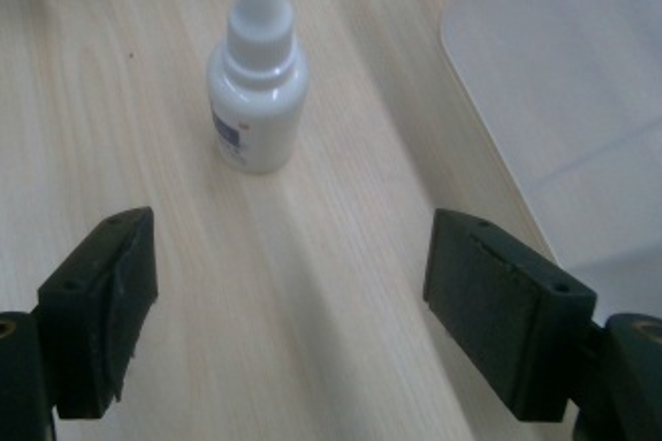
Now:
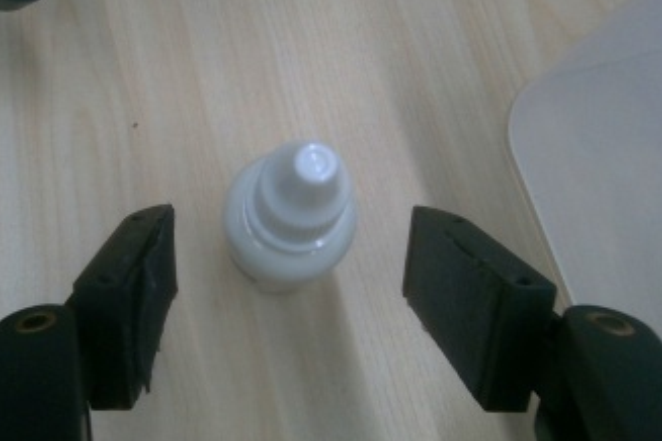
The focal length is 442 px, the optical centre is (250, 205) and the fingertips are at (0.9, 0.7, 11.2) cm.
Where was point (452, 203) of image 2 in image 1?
[399, 93]
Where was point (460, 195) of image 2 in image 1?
[405, 87]
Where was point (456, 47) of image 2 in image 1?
out of view
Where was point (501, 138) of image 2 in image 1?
[435, 40]
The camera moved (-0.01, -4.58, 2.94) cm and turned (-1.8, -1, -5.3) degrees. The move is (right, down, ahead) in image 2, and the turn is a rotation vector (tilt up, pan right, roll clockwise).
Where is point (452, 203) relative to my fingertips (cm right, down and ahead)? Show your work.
Same point in image 1: (399, 93)
Lens distortion: small
Corrected for the turn = (399, 93) rotated by (1.8, 1, 5.3) degrees = (419, 92)
Shift in y = 92 - 203 = -111 px
Pixels from centre = 92 - 205 = -113 px
Depth = (focal length * move down - pixels from centre * move ahead) / shift = (442 * (-4.58) - (-113) * 2.94) / (-111) = (-2024.36 - (-332.22)) / (-111) = -1692.14 / (-111) = 15.2 cm
Right of the camera = (x - centre x) * depth / focal length = (452 - 250) * 15.2 / 442 = 6.9 cm
Down from the camera = (y - centre y) * depth / focal length = (203 - 205) * 15.2 / 442 = -0.1 cm
Offset = (right, down, depth) - fingertips = (6.9, -0.1, 15.2) - (0.9, 0.7, 11.2) = (6.0, -0.8, 4.0) cm
Between the fingers? no
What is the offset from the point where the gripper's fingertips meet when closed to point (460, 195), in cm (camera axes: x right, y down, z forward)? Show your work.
Same point in image 1: (405, 87)
Lens distortion: small
Corrected for the turn = (405, 87) rotated by (1.8, 1, 5.3) degrees = (426, 87)
Shift in y = 87 - 195 = -108 px
Pixels from centre = 87 - 205 = -118 px
Depth = (focal length * move down - pixels from centre * move ahead) / shift = (442 * (-4.58) - (-118) * 2.94) / (-108) = (-2024.36 - (-346.92)) / (-108) = -1677.44 / (-108) = 15.5 cm
Right of the camera = (x - centre x) * depth / focal length = (460 - 250) * 15.5 / 442 = 7.4 cm
Down from the camera = (y - centre y) * depth / focal length = (195 - 205) * 15.5 / 442 = -0.4 cm
Offset = (right, down, depth) - fingertips = (7.4, -0.4, 15.5) - (0.9, 0.7, 11.2) = (6.5, -1.1, 4.3) cm
Between the fingers? no
